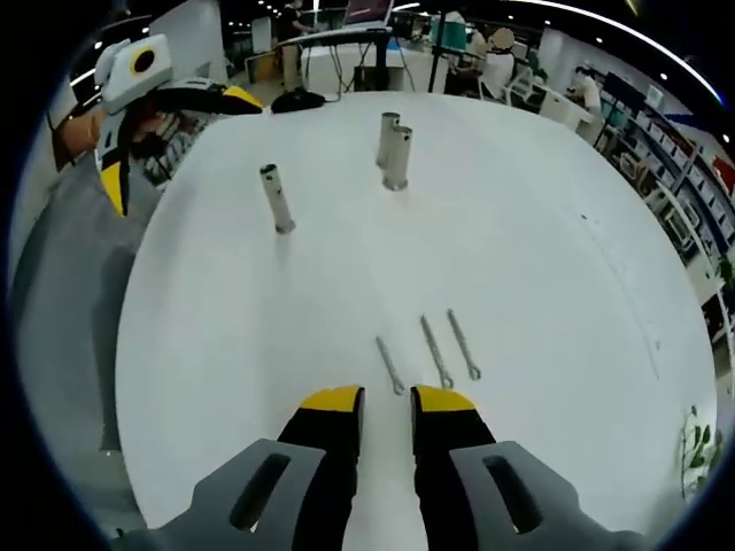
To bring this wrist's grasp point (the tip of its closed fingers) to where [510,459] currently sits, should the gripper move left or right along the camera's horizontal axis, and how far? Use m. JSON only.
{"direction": "right", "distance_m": 0.032}

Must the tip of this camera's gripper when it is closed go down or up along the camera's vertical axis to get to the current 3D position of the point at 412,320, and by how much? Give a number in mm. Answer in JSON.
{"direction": "up", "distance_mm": 34}

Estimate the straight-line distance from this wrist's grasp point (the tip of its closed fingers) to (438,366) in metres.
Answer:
0.039

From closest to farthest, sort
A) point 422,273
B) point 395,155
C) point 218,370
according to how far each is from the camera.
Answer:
point 218,370 < point 422,273 < point 395,155

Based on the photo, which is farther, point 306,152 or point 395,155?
point 306,152

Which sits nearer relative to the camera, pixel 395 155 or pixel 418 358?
pixel 418 358

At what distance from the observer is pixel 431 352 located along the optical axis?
0.150 metres

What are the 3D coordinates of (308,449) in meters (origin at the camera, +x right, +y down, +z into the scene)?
(-0.022, 0.053, 0.060)

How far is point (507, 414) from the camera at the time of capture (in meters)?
0.128

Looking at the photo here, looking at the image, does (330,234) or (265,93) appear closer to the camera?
(330,234)

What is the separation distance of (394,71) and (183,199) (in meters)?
2.094

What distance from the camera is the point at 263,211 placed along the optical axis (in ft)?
0.691

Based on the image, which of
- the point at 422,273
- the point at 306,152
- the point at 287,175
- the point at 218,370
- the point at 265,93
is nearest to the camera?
the point at 218,370

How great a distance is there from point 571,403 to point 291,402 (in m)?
0.205

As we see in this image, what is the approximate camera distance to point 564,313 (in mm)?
170

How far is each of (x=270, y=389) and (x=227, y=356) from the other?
0.040 m

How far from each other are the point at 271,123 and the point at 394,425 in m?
0.469

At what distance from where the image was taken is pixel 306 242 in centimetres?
19.2

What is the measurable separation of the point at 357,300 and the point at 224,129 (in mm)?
467

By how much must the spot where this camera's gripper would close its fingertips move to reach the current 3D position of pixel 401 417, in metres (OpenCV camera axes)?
(0.009, 0.019, 0.002)

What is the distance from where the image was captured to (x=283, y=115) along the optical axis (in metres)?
0.361

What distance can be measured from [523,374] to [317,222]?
20.6 cm

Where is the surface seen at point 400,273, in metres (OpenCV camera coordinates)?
(0.015, -0.005, 0.181)

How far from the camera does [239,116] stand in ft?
1.247

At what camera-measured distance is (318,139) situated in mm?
295

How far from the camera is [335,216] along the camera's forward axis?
0.210m

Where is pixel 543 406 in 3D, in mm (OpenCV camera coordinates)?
(119, 92, 129)
